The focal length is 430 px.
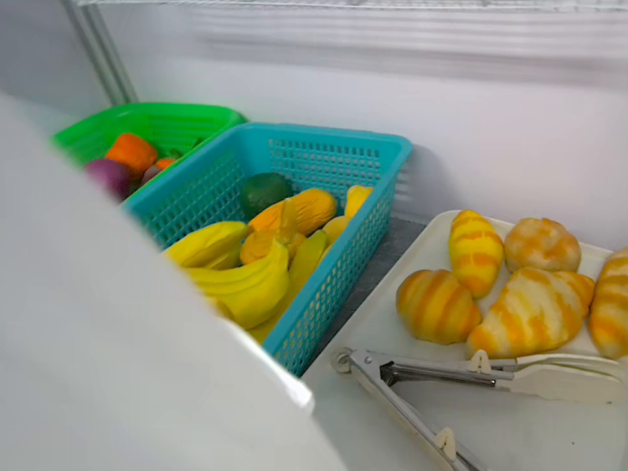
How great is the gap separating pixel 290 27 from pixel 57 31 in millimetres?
383

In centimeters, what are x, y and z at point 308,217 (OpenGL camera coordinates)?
(-0.1, 2.1, -57.0)

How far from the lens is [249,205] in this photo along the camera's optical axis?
1.948 ft

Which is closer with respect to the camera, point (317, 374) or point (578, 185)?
point (317, 374)

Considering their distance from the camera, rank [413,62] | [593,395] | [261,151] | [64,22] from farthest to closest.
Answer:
[64,22] > [261,151] > [413,62] > [593,395]

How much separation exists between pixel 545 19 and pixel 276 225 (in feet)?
1.173

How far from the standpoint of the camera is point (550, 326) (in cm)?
34.8

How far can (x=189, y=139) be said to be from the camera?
2.511 ft

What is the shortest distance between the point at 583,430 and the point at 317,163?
0.427 meters

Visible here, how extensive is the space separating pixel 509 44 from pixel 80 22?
25.19 inches

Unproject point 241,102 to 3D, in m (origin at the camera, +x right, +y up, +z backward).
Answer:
(-0.097, 0.183, -0.693)

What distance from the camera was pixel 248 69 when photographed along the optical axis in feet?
2.135

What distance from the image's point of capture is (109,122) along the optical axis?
0.787m

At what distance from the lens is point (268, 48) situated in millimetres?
612

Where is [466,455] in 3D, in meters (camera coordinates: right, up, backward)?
(0.112, -0.151, -0.294)

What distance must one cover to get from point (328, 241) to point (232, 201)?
19.2 centimetres

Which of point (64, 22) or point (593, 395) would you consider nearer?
point (593, 395)

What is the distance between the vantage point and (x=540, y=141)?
451 millimetres

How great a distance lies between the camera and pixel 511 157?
47.9 cm

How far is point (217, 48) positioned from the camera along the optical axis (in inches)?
26.12

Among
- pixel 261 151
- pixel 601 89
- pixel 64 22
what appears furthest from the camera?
pixel 64 22

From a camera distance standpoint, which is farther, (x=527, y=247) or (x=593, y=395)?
(x=527, y=247)

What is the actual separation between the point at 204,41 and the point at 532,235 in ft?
1.694
